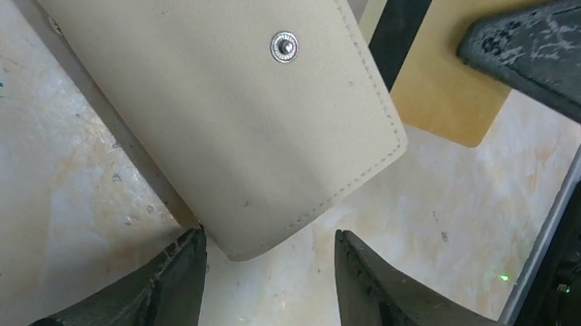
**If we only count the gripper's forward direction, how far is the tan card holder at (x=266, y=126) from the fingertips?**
1.6 cm

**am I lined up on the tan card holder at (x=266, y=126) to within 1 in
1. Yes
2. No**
2. No

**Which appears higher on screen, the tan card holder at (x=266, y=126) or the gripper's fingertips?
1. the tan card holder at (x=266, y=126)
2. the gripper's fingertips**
1. the tan card holder at (x=266, y=126)

